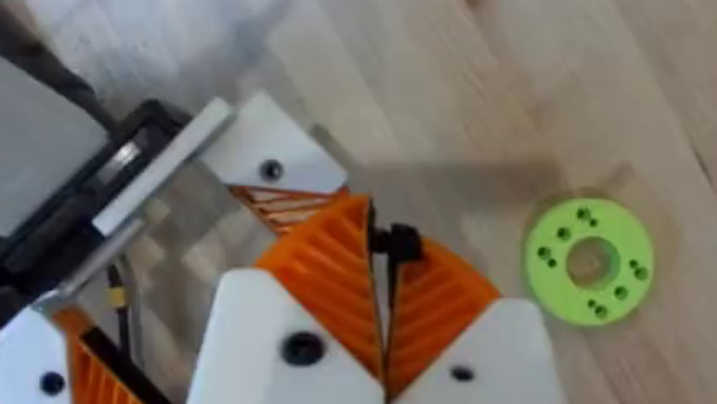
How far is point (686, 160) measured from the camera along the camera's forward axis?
0.426 m

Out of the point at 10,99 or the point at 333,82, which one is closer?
the point at 10,99

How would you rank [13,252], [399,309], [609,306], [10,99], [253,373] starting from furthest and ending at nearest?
[609,306] → [13,252] → [10,99] → [399,309] → [253,373]

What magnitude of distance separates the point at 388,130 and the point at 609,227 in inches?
6.62

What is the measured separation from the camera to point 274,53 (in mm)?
431

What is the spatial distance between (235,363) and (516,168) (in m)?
0.334

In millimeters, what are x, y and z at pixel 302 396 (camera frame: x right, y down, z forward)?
(-11, 39, 122)

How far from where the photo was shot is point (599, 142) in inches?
16.81

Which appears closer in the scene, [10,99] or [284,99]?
[10,99]

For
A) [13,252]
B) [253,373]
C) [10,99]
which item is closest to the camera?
[253,373]

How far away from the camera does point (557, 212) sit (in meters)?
0.411

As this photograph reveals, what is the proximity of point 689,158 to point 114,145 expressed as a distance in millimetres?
383

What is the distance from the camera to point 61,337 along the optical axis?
25.8 centimetres

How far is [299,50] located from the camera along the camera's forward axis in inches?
16.95

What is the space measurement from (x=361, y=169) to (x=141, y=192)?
0.700 ft

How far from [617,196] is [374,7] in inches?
8.71

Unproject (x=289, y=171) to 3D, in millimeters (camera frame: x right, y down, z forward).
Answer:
(-29, -13, 256)

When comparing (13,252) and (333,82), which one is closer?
(13,252)

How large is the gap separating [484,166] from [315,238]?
0.908 feet

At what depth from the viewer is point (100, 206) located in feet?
0.791

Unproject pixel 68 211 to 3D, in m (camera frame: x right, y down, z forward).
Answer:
(-0.115, 0.004, 0.241)

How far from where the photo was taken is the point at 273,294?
0.506 ft

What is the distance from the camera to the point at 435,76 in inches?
16.86
